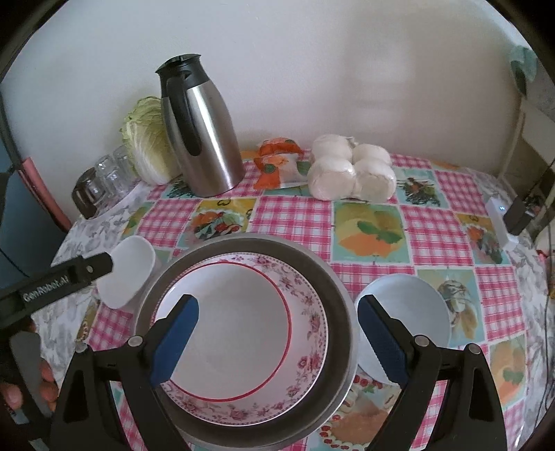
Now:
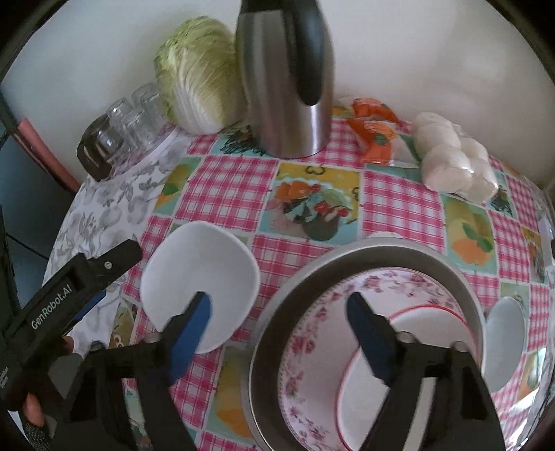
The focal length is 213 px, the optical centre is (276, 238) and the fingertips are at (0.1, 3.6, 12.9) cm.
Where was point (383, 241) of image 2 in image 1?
[235, 236]
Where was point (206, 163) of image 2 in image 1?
[156, 205]
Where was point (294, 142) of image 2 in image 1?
[212, 184]
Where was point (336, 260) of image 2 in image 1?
[198, 250]
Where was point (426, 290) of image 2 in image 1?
[273, 270]
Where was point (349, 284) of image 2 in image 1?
[204, 265]
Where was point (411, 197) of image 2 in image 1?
[299, 208]
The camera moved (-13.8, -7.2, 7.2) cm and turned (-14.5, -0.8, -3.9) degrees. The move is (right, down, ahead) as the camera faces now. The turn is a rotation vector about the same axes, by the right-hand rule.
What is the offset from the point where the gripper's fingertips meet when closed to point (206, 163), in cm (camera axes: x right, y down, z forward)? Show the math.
Same point in image 1: (156, 205)
Lens distortion: too large to triangulate
Depth by eye ≈ 31.2 cm
Right of the camera ≈ -11.1 cm
Down from the camera ≈ -11.9 cm
Offset = (right, down, depth) - fingertips = (-11.1, -11.9, 31.2) - (0.1, 3.6, 12.9) = (-11.2, -15.5, 18.3) cm
Between the fingers? no
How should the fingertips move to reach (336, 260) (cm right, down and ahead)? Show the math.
Same point in image 1: (198, 250)
Lens distortion: small
With the camera's turn undone = (198, 250) rotated by (14.5, 0.8, 3.9) degrees = (201, 190)
Shift in x = 201 - 336 = -135 px
Pixels from centre = 201 - 276 = -75 px
Depth = (focal length * move right - pixels from centre * move ahead) / shift = (213 * (-13.8) - (-75) * 7.2) / (-135) = (-2939.4 - (-540)) / (-135) = -2399.4 / (-135) = 17.8 cm
Right of the camera ≈ 5.2 cm
Down from the camera ≈ 1.9 cm
Offset = (right, down, depth) - fingertips = (5.2, 1.9, 17.8) - (0.1, 3.6, 12.9) = (5.1, -1.7, 4.9) cm
Between the fingers? no
